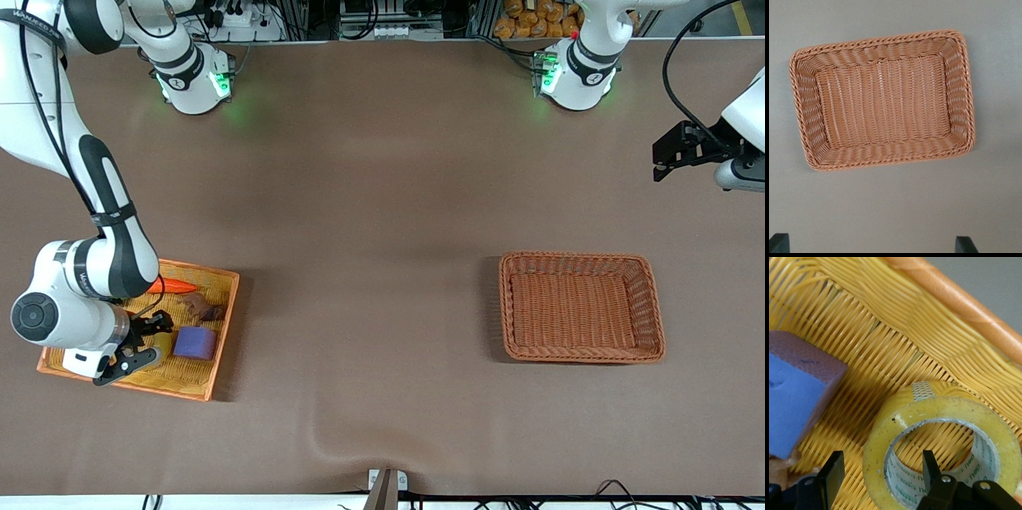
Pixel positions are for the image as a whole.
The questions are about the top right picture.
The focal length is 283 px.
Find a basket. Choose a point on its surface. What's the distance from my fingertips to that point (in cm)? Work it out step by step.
Where the fingertips would meet: at (872, 251), depth ≈ 16.4 cm
Basket: at (801, 116), depth ≈ 55.8 cm
Ahead = object depth − fingertip depth = 55.8 − 16.4 = 39.4 cm
Right of the fingertips ≈ -16.7 cm
Down from the fingertips ≈ -11.8 cm
Total distance = √(ahead² + right² + down²) = √(39.4² + (-16.7)² + (-11.8)²) = 44.4 cm
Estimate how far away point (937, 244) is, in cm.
66.3
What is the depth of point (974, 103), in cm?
61.0
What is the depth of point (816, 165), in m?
0.577
